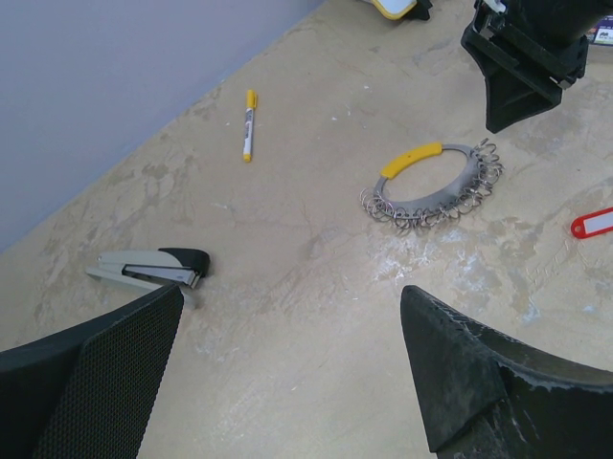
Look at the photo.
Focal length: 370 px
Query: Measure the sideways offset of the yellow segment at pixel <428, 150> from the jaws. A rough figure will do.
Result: right by 6 in
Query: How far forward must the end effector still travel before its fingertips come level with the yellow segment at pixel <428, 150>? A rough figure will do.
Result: 11 in
